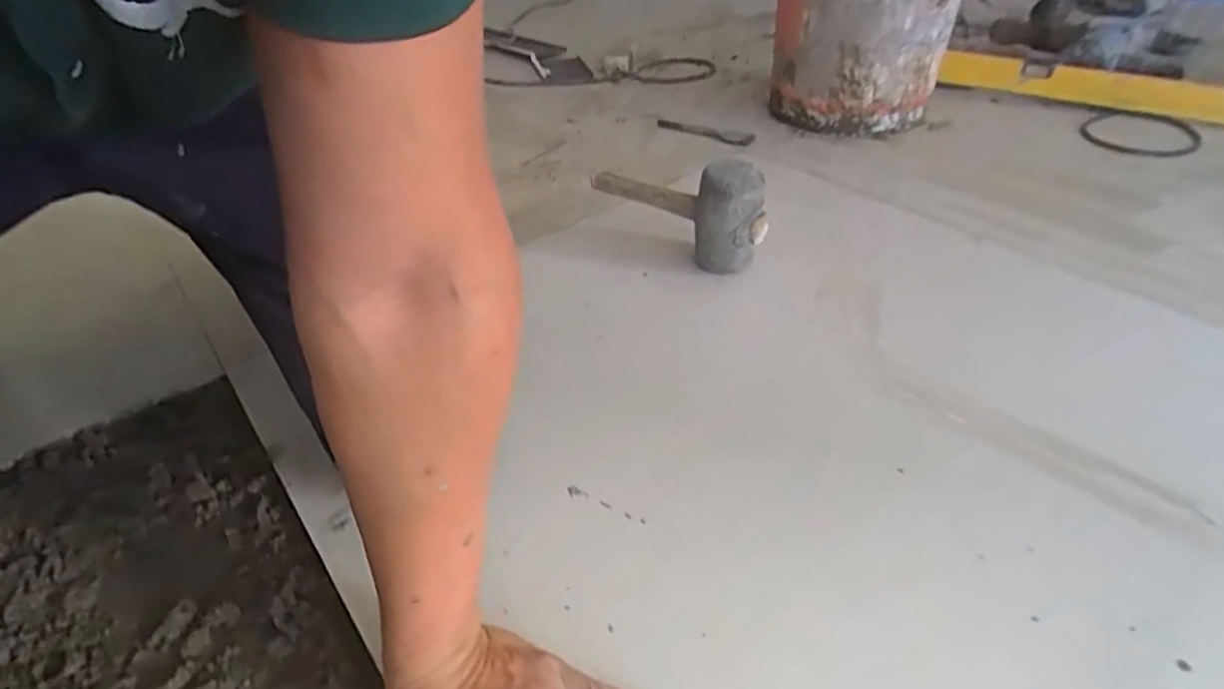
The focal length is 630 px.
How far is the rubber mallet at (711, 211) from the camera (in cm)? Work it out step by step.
Opposite edges: (594, 189), (761, 171)
Physical size ≈ 20.3 cm
Size in pixels = √((761 - 594)² + (189 - 171)²) = 168 px
Distance from the camera = focal length × physical size / size in pixels = 630 × 20.3 / 168 = 76.1 cm
